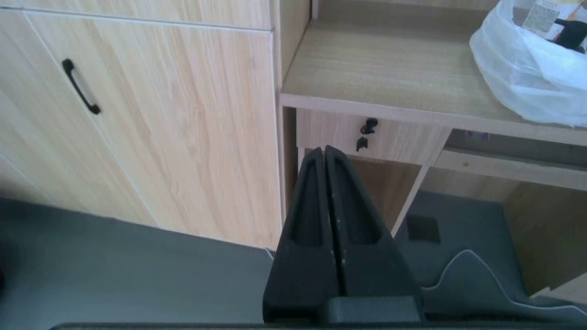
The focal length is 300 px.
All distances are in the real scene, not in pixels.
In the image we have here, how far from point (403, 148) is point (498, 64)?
0.18 m

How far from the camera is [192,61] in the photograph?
0.47m

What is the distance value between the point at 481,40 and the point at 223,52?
1.348ft

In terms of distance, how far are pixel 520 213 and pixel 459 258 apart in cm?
24.5

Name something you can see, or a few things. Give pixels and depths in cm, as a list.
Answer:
- keyed drawer (368, 137): 52.9 cm

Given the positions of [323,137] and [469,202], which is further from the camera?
[469,202]

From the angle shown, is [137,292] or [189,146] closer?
[189,146]

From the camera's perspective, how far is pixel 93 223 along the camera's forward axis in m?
0.99

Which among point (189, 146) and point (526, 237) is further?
point (526, 237)

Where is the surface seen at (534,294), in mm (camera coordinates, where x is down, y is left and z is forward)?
(350, -671, 873)

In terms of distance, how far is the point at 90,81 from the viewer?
53.6 centimetres

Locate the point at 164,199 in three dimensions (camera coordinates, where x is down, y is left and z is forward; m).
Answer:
(0.074, 0.337, 0.784)

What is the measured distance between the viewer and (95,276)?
2.913 ft

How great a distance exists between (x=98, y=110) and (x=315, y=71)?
0.42m

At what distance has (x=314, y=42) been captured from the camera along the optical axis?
589mm

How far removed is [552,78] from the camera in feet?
1.28

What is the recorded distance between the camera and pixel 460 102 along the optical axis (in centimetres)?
47.7

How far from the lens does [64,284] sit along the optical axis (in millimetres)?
876
